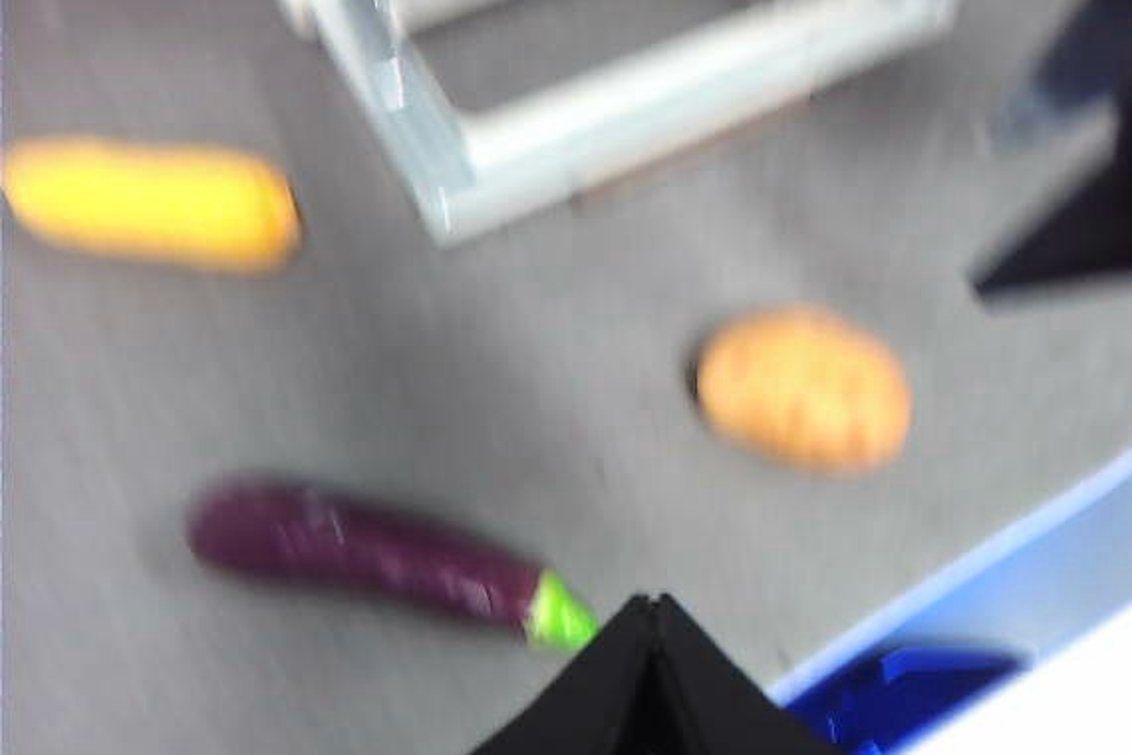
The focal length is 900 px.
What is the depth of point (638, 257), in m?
0.450
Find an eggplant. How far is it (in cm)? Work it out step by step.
Pixel: (288, 531)
Edges: (195, 510), (578, 600)
Apparent size = sqrt((578 - 195)**2 + (600 - 510)**2) = 393 px
Real size ~ 15.5 cm
Distance = focal length * real size / apparent size = 900 * 15.5 / 393 = 35.5 cm
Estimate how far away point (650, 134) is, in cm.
41.7
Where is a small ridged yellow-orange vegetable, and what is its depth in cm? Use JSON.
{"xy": [205, 207], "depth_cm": 40.6}
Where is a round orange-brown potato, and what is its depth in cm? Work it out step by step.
Pixel: (797, 382)
Edges: (706, 346), (906, 428)
Apparent size = sqrt((906 - 706)**2 + (428 - 346)**2) = 216 px
Real size ~ 9.7 cm
Distance = focal length * real size / apparent size = 900 * 9.7 / 216 = 40.4 cm
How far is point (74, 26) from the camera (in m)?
0.484
